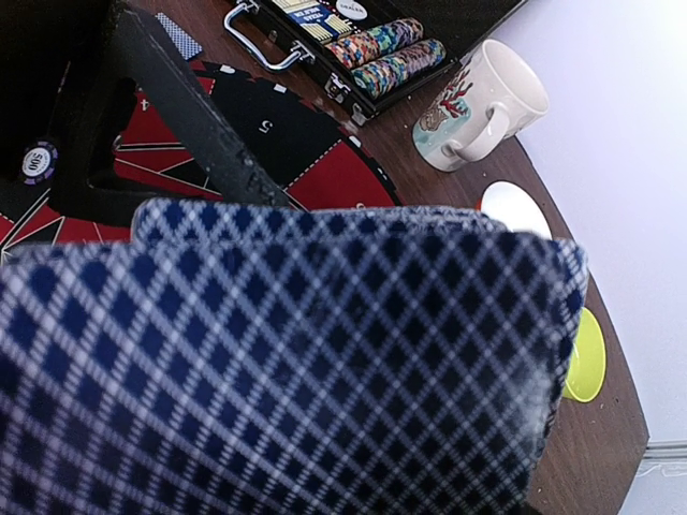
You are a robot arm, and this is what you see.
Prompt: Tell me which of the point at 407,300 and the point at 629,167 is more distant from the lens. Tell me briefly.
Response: Probably the point at 629,167.

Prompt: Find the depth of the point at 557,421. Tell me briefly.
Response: Depth: 37.0 centimetres.

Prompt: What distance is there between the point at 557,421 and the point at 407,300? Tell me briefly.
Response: roughly 46.3 centimetres

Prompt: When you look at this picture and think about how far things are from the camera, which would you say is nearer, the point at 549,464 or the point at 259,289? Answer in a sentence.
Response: It's the point at 259,289.

